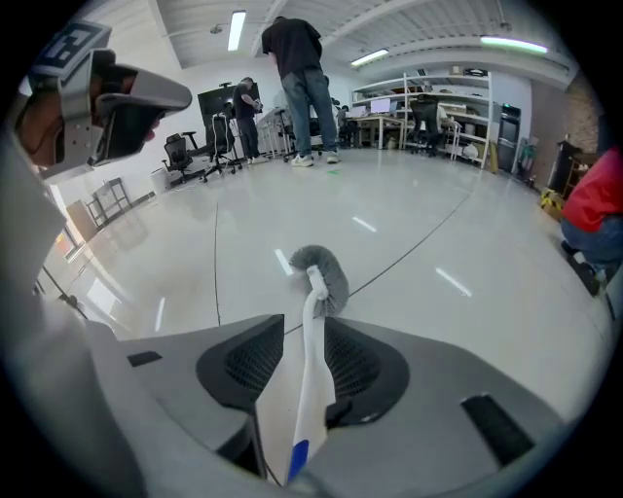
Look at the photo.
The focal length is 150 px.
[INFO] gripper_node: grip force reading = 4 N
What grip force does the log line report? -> 4 N
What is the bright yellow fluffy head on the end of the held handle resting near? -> The fluffy head is grey, not bright yellow, and it is over the shiny pale floor.
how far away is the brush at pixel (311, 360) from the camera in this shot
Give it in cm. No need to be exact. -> 15 cm.
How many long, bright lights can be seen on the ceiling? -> There are three long, bright lights on the ceiling.
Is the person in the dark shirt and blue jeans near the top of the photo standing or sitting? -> Standing up
